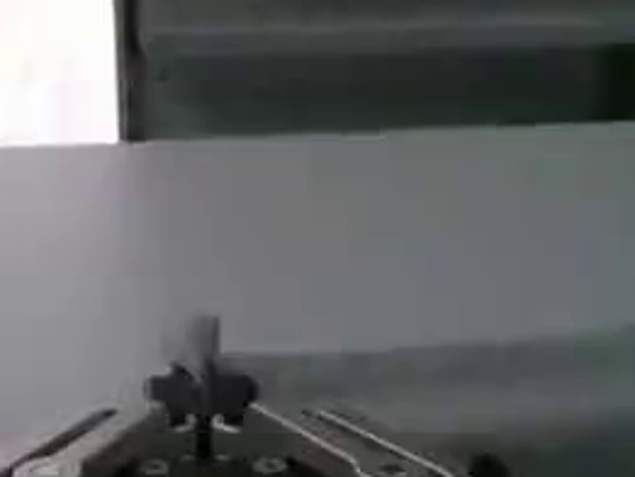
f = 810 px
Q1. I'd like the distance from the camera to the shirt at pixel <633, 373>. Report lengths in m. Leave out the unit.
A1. 0.377

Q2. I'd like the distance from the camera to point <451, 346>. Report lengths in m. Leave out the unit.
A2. 0.383

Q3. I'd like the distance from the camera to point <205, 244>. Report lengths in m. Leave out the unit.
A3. 0.447

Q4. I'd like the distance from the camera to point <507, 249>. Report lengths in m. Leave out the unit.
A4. 0.467

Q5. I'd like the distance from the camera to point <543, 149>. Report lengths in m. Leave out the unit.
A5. 0.599

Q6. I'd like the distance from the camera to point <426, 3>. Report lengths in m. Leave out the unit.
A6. 1.221

